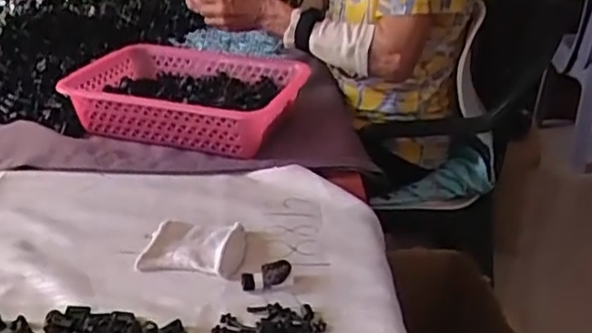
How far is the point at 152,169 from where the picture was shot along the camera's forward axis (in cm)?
72.2

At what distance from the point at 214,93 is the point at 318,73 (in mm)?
130

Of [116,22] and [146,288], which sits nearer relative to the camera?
[146,288]

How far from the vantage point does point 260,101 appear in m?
0.740

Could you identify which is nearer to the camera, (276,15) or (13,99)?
(276,15)

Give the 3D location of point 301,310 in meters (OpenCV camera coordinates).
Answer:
(0.004, 0.121, 0.529)

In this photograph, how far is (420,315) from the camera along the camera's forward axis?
0.768 metres

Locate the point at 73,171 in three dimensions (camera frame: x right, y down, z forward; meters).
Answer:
(-0.255, 0.006, 0.721)

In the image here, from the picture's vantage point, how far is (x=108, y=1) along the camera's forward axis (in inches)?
44.45

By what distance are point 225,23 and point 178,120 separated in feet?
0.506

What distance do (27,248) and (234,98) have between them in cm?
28.5

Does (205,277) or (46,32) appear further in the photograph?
(46,32)

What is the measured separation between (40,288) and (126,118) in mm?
256

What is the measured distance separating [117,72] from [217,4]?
168mm

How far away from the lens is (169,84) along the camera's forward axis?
81.2 cm

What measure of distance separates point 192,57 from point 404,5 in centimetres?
32.5

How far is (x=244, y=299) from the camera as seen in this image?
54.6cm

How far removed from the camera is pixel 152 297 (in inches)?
21.74

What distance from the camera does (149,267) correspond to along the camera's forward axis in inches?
22.93

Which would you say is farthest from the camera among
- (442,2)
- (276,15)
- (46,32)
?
(46,32)

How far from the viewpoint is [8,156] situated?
74.9cm

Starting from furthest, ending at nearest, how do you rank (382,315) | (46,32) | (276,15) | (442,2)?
1. (46,32)
2. (276,15)
3. (442,2)
4. (382,315)

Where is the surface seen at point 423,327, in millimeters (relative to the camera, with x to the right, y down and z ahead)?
(155, 194, 762)
